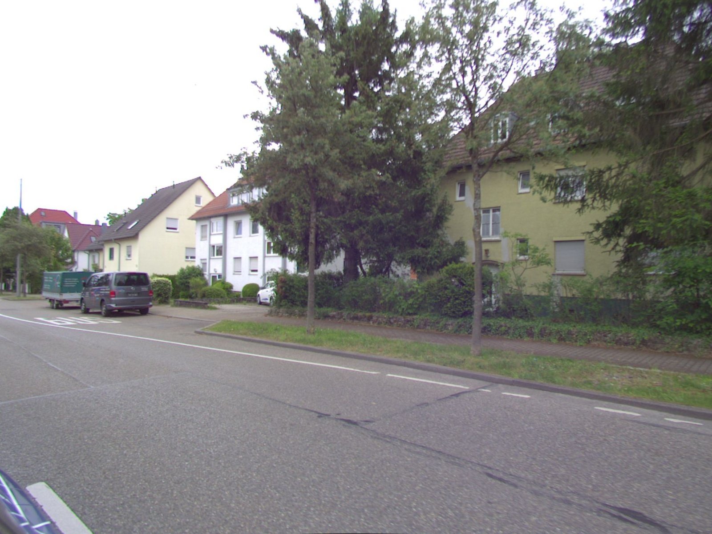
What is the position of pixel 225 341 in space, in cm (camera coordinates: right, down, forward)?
(-335, 188, 1144)

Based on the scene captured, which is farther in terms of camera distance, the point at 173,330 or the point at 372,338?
the point at 173,330

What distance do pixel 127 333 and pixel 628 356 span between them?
1307cm

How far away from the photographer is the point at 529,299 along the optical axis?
1079 centimetres

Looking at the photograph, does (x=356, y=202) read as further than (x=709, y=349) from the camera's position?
Yes

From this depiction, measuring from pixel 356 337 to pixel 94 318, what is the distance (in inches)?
555

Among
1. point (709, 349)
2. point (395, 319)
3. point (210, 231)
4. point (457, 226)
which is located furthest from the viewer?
point (210, 231)

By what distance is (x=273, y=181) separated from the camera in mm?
11861

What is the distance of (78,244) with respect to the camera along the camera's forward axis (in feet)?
235

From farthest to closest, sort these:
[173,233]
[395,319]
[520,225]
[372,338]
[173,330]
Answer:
1. [173,233]
2. [520,225]
3. [173,330]
4. [395,319]
5. [372,338]

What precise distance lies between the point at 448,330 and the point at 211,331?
7213 millimetres

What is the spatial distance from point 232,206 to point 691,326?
102 feet

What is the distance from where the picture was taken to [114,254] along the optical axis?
45621 millimetres

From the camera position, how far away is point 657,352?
340 inches

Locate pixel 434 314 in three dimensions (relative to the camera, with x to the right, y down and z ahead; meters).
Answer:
(2.28, 1.33, 12.84)

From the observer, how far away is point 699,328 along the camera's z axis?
28.0ft

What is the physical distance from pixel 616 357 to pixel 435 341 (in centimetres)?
379

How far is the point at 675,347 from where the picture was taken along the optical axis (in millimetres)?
8527

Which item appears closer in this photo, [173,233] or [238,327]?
[238,327]

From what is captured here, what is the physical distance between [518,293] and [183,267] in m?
39.4

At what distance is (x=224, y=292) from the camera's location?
2878cm

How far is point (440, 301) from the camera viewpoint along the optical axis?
1280 cm

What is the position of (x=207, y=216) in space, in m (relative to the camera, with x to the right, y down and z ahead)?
(-12.21, -4.08, 36.45)
